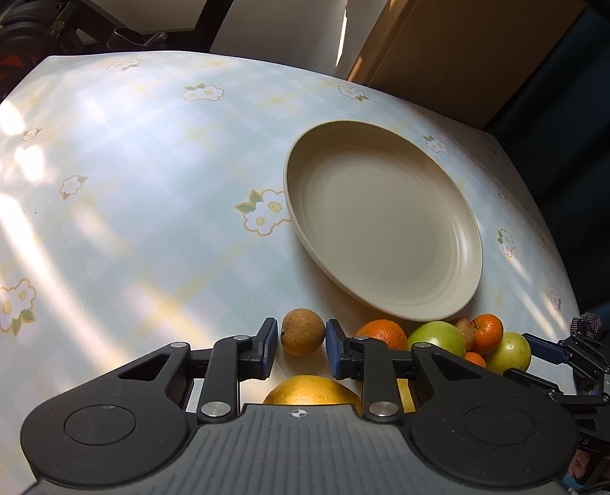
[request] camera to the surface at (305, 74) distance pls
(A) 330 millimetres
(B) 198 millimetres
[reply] A
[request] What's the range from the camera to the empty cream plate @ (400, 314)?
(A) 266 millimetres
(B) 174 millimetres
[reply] B
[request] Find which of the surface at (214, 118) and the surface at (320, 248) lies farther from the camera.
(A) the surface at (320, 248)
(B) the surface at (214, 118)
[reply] B
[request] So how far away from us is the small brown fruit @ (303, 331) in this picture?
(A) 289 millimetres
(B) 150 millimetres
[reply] B
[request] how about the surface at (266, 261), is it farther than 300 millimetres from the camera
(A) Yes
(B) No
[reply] B
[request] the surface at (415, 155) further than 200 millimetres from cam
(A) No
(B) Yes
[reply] B
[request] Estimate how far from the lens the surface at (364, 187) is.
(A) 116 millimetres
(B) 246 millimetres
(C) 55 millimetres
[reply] B
